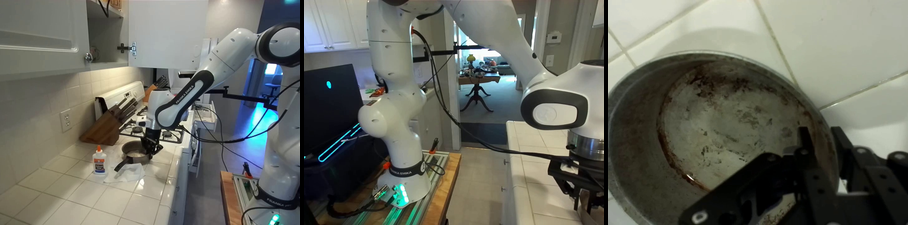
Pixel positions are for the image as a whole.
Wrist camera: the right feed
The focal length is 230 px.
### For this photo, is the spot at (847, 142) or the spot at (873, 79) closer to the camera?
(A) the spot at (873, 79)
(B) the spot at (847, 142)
(B) the spot at (847, 142)

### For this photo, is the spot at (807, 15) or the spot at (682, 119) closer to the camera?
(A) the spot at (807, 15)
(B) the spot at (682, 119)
(A) the spot at (807, 15)

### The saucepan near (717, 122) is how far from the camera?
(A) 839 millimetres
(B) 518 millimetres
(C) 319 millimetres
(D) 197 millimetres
(D) 197 millimetres

